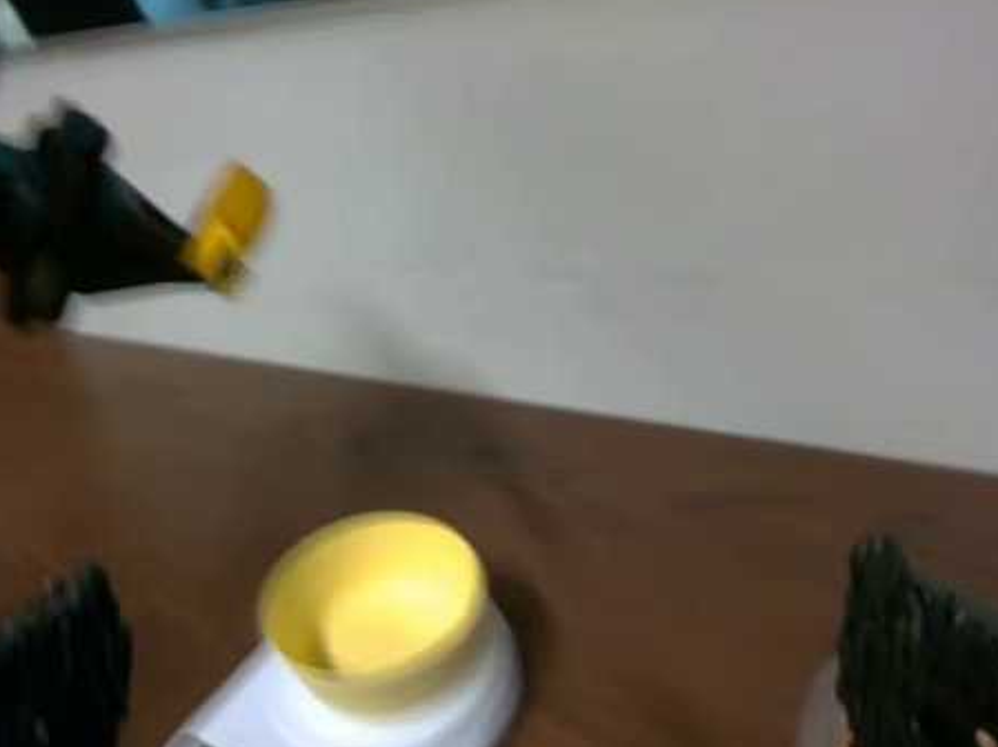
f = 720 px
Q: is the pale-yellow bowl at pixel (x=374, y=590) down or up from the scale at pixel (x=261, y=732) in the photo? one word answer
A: up
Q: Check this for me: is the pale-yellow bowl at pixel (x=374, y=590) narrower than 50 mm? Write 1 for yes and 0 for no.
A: 0
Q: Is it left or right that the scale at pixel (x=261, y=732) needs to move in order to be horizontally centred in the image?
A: right
